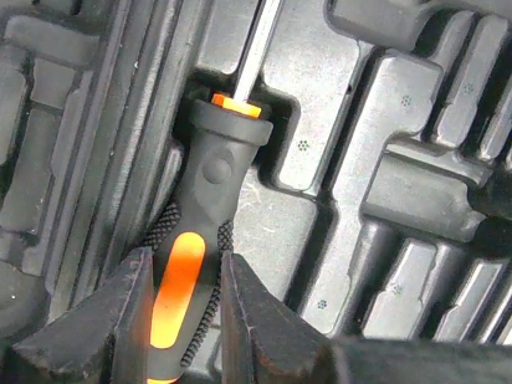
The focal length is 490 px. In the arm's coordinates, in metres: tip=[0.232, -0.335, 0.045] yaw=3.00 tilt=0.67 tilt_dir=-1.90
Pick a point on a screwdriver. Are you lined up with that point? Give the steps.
Screwdriver: pixel (190, 237)
Where the gripper would land if lowered straight down: (182, 261)
Offset right in the picture ≈ 0.001 m
Offset up in the picture ≈ 0.009 m
Picture right, in the arm's axes = (cos(yaw), sin(yaw)) = (cos(3.00), sin(3.00)) = (-0.990, 0.141)
Picture up, in the arm's axes = (-sin(yaw), cos(yaw)) = (-0.141, -0.990)
Move = offset right × picture right + offset up × picture up = 0.001 × (-0.990, 0.141) + 0.009 × (-0.141, -0.990) = (-0.002, -0.009) m
Goal = tip + move = (0.232, -0.335) + (-0.002, -0.009) = (0.230, -0.344) m
Distance to move = √((-0.002)² + (-0.009)²) = 0.009 m
Lined up (within 0.02 m)? 0.009 < 0.02, so yes
